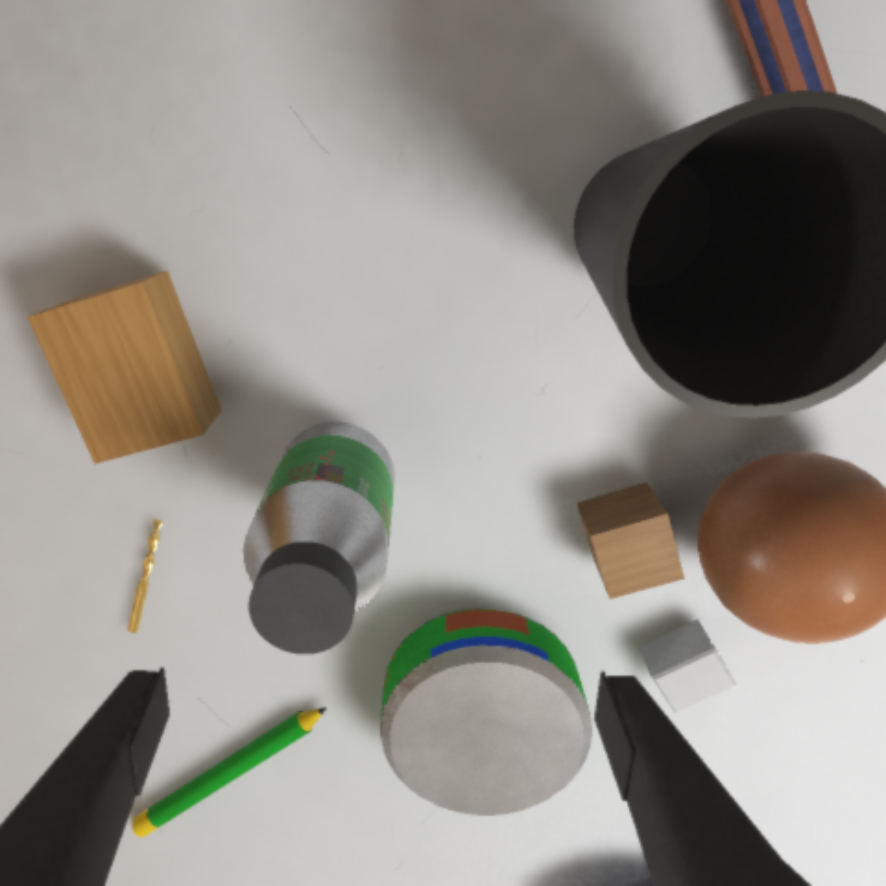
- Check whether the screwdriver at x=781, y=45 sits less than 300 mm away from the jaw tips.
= Yes.
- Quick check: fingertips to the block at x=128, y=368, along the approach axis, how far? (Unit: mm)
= 146
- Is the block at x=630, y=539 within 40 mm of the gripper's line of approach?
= No.
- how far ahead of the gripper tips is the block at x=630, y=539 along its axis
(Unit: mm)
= 135
